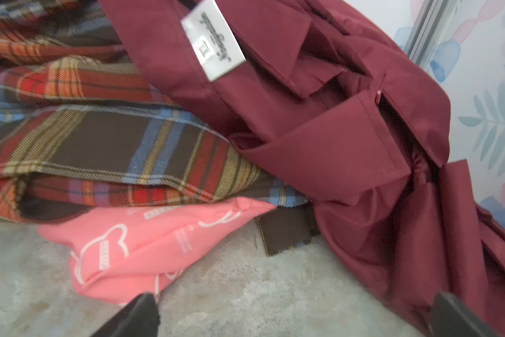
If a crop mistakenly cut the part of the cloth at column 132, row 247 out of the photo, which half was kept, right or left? Right
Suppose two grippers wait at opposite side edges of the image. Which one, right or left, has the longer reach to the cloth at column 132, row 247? Right
